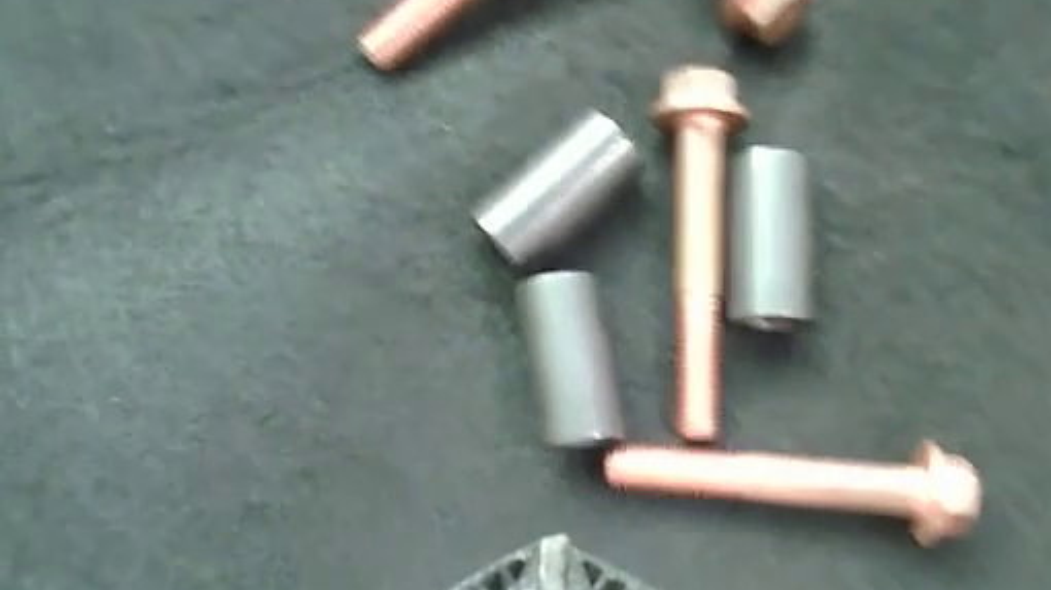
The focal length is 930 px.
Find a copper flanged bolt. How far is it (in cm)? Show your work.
Pixel: (796, 479)
Endpoints: (668, 494), (981, 494)
Span in the image = 981 - 668 = 313 px
Real span ≈ 6.3 cm
Depth = focal length × real span / span in the image = 930 × 6.3 / 313 = 18.7 cm
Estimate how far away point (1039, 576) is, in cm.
19.9
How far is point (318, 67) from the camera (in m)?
0.200
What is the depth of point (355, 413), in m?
0.197
